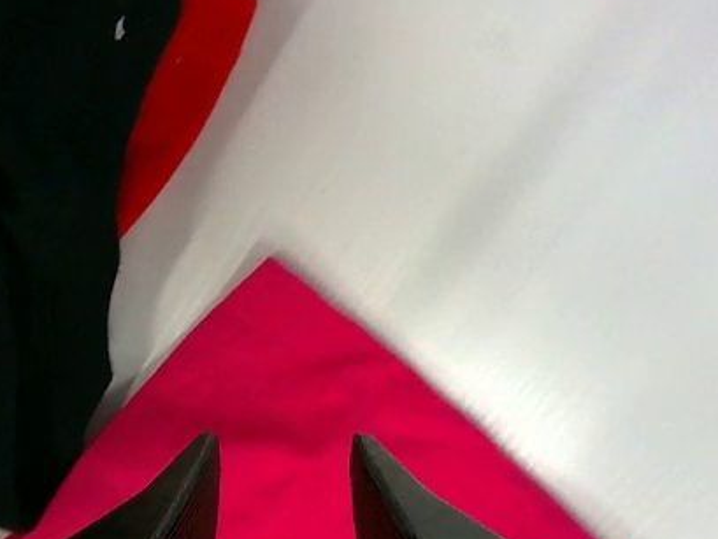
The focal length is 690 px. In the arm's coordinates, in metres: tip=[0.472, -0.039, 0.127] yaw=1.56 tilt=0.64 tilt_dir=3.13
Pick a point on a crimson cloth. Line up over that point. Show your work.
Crimson cloth: at (280, 373)
Where the gripper would land: (285, 349)
Offset right in the picture ≈ -0.002 m
Offset up in the picture ≈ -0.009 m
Picture right, in the arm's axes = (cos(yaw), sin(yaw)) = (cos(1.56), sin(1.56)) = (0.011, 1.000)
Picture up, in the arm's axes = (-sin(yaw), cos(yaw)) = (-1.000, 0.011)
Move = offset right × picture right + offset up × picture up = -0.002 × (0.011, 1.000) + (-0.009) × (-1.000, 0.011) = (0.009, -0.002) m
New position = tip + move = (0.472, -0.039) + (0.009, -0.002) = (0.481, -0.041) m
Length of the move = √(0.009² + (-0.002)²) = 0.009 m
Lined up already (within 0.02 m)? 0.009 < 0.02, so yes
